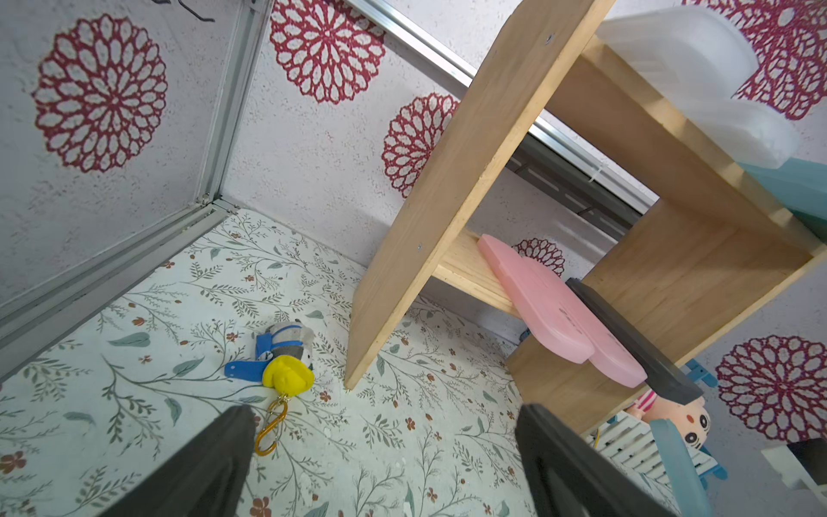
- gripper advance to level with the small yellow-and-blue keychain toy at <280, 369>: 18.1 centimetres.
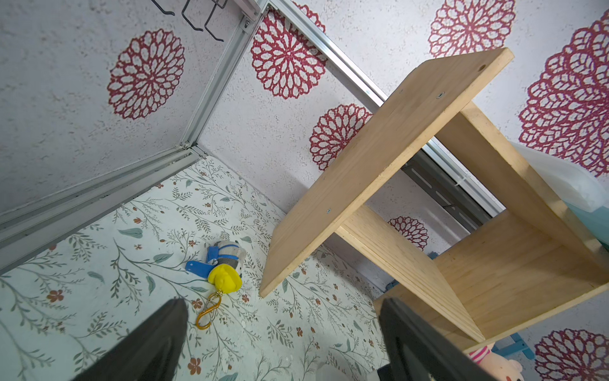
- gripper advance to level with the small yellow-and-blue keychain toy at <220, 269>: 20.0 centimetres.
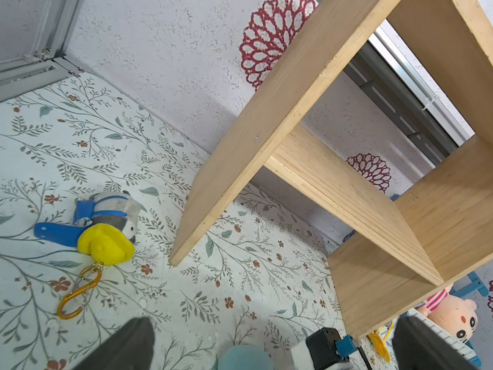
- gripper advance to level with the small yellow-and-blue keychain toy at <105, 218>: 19.6 centimetres.
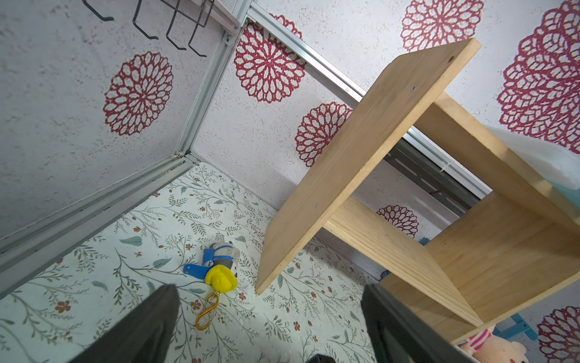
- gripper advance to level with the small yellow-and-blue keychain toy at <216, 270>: 19.1 centimetres.
